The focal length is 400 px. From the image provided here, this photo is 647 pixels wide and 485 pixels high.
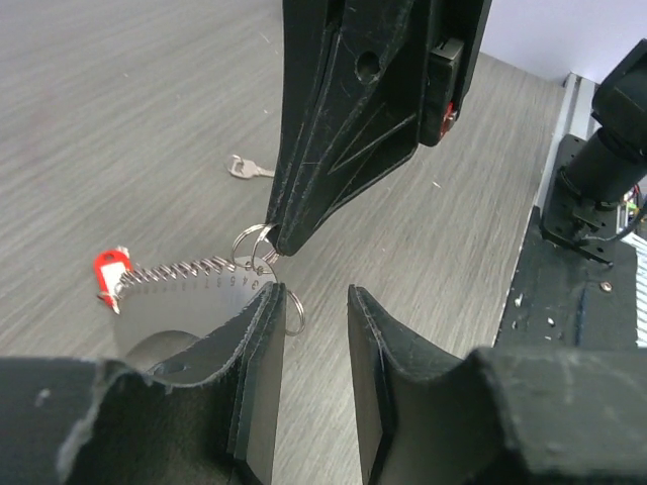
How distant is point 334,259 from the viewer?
1.043 feet

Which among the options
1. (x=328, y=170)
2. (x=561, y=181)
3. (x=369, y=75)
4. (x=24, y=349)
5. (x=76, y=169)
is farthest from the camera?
(x=561, y=181)

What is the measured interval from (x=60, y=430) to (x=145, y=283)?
229mm

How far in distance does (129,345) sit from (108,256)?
0.072 m

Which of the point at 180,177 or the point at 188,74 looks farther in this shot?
the point at 188,74

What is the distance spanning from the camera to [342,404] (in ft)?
0.818

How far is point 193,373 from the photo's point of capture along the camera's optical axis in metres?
0.070

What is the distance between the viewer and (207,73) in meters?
0.443

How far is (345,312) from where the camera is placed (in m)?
0.291

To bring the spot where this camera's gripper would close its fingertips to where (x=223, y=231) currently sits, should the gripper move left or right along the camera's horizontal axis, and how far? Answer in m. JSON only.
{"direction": "left", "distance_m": 0.076}

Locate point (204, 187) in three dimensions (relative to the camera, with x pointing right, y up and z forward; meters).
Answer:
(-0.102, 0.049, 0.339)

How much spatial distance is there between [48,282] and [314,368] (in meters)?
0.187

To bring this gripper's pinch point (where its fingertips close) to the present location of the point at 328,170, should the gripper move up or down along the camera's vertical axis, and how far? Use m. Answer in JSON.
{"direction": "up", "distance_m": 0.047}

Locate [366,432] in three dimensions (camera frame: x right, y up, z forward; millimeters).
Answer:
(10, -44, 92)

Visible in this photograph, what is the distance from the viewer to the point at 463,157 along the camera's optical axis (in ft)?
1.441

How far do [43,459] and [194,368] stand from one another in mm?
45

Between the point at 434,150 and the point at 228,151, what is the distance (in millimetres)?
221

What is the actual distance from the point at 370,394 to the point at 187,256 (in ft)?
0.787

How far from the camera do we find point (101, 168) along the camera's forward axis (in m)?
0.331

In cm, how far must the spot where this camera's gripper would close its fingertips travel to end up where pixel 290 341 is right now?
13.0

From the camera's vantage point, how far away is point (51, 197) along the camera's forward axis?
11.93 inches

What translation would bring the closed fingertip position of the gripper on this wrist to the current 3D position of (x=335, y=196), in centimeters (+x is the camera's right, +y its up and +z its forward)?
(0.8, 3.9, 2.5)

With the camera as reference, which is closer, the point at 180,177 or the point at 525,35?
the point at 180,177

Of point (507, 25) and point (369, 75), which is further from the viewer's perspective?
point (507, 25)

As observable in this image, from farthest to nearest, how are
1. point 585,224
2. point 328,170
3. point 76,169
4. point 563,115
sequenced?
point 563,115 → point 585,224 → point 76,169 → point 328,170

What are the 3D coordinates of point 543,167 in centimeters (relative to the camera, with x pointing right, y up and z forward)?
(25.3, 9.0, 45.5)

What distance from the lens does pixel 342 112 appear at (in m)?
0.140
